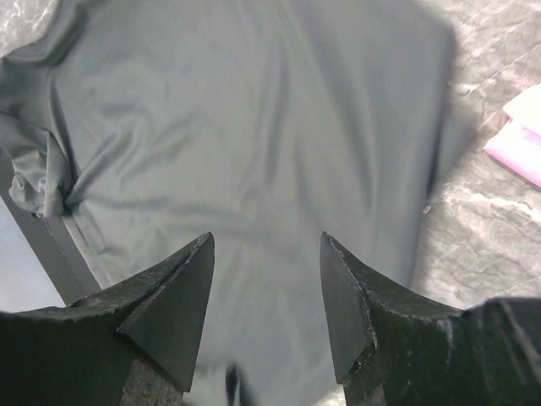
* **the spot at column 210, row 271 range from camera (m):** 0.14
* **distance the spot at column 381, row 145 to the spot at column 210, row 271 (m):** 0.16
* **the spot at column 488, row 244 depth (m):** 0.22
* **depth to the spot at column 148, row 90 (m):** 0.36
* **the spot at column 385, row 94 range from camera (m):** 0.24
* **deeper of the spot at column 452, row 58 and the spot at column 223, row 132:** spot at column 223, row 132
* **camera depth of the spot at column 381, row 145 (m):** 0.24
